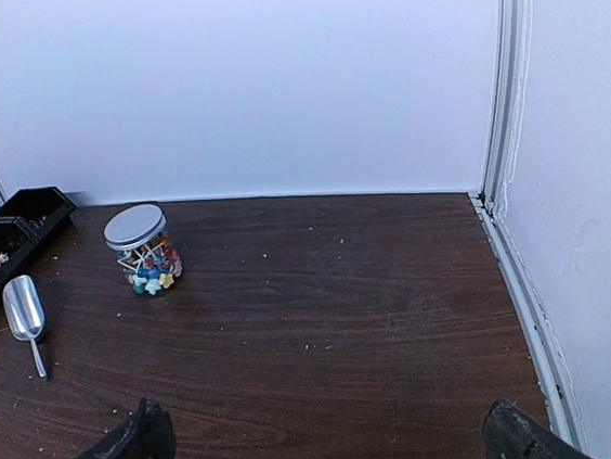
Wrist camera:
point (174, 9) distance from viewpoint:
50 cm
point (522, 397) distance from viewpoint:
30 cm
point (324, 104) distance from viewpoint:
57 cm
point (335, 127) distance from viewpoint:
59 cm
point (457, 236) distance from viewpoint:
51 cm
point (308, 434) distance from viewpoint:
31 cm
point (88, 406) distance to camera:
34 cm
